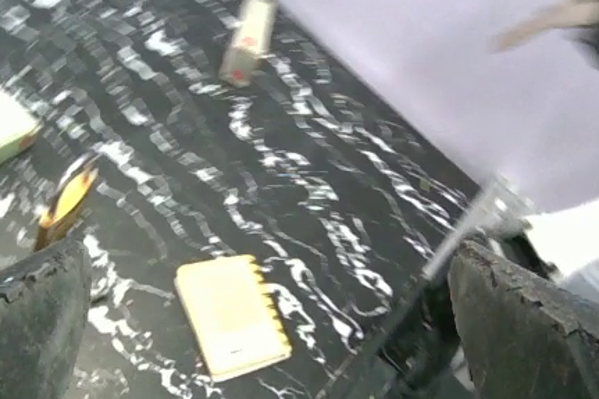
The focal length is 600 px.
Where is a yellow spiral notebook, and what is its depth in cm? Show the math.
Location: (230, 305)
Endpoints: (212, 260), (254, 371)
Size in pixels = √((254 − 212)² + (371 − 260)²) = 119 px
True size ≈ 10.9 cm
Depth = focal length × true size ÷ size in pixels = 600 × 10.9 ÷ 119 = 55.0 cm
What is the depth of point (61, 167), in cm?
57.9
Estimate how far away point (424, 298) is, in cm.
65.9
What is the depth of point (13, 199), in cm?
53.9
